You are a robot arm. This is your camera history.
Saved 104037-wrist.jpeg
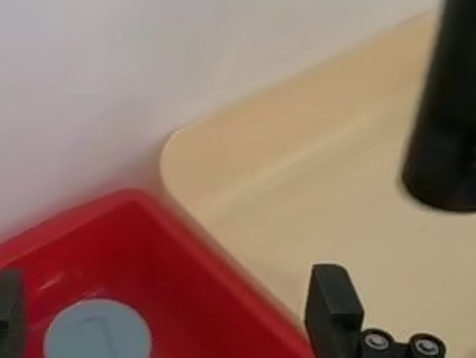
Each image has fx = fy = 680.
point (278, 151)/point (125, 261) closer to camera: Point (125, 261).
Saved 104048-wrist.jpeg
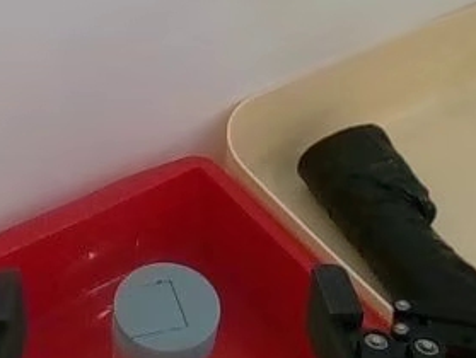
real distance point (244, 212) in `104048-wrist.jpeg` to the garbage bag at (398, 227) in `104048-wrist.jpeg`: 0.105 meters.
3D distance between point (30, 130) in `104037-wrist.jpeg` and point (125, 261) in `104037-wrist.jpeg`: 0.114 meters.
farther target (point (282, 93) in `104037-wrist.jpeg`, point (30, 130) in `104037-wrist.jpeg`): Point (282, 93) in `104037-wrist.jpeg`.
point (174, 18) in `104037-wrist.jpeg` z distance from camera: 0.385 meters.
